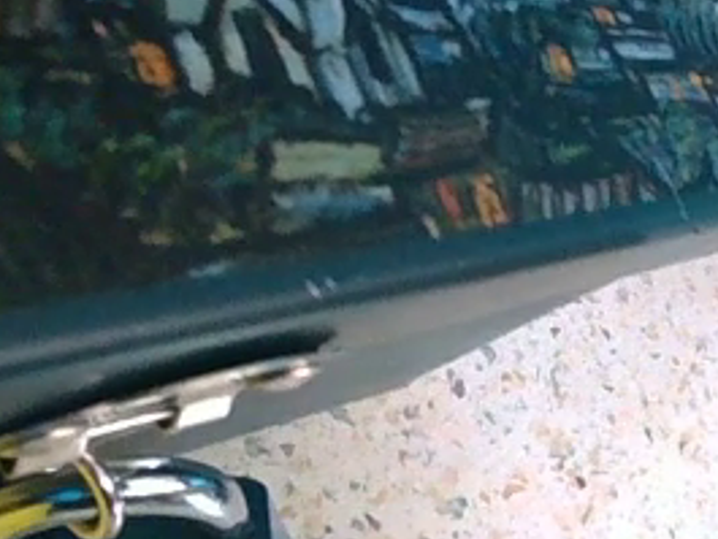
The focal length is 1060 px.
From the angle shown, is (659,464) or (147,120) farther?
(659,464)

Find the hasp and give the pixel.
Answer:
(117,418)

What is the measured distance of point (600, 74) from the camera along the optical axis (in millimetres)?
82

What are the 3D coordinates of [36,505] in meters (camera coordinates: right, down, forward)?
(-0.025, 0.018, 0.084)

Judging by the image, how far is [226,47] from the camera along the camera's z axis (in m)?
0.060

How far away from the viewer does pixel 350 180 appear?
0.062m

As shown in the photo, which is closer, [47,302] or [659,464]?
[47,302]

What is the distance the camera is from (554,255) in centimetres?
7.2

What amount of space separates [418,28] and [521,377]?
111 mm

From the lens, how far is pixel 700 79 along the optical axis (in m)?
0.092

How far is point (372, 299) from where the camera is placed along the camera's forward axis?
0.205 feet

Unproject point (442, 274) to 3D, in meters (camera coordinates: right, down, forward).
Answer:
(0.005, 0.000, 0.065)

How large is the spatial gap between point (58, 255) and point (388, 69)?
1.07 inches

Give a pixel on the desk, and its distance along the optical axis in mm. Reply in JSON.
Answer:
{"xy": [616, 515], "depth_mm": 175}

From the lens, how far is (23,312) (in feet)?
0.157

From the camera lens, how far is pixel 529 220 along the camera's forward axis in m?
0.071

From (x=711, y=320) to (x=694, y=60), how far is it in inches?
5.19
